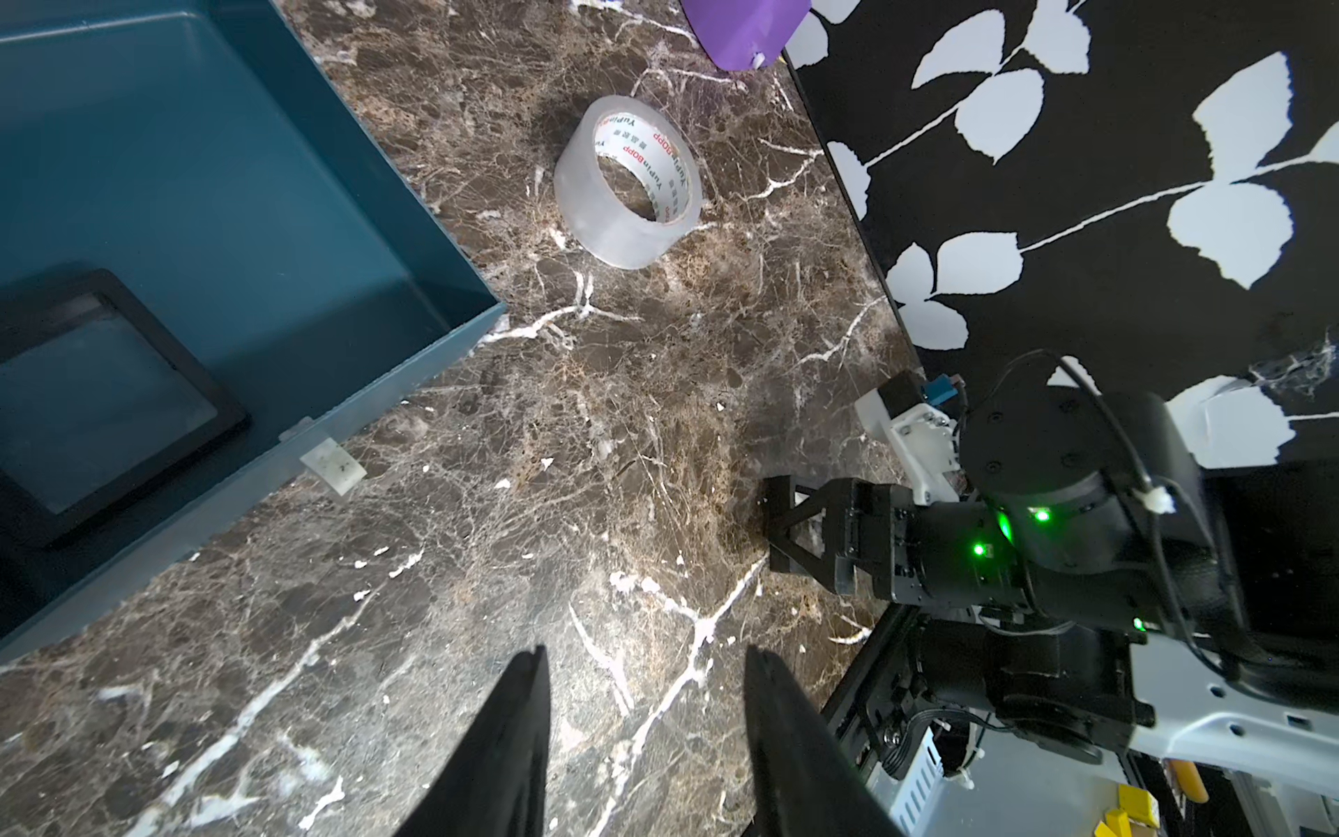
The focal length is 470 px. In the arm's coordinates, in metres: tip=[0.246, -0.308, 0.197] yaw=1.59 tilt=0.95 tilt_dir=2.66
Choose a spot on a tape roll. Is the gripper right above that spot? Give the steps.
Tape roll: pixel (630, 134)
Going straight down, the gripper lands at: (456, 614)
Gap right in the image ≈ 0.074 m
Gap up in the image ≈ 0.304 m
Image right, in the arm's axes = (cos(yaw), sin(yaw)) = (cos(1.59), sin(1.59)) = (-0.019, 1.000)
Image up, in the arm's axes = (-sin(yaw), cos(yaw)) = (-1.000, -0.019)
Move = gap right × image right + gap up × image up = 0.074 × (-0.019, 1.000) + 0.304 × (-1.000, -0.019) = (-0.305, 0.068) m
Goal = tip + move = (0.246, -0.308) + (-0.305, 0.068) = (-0.059, -0.240) m
Distance to move = √((-0.305)² + 0.068²) = 0.312 m
Lined up (within 0.02 m)? 0.312 ≥ 0.02, so no
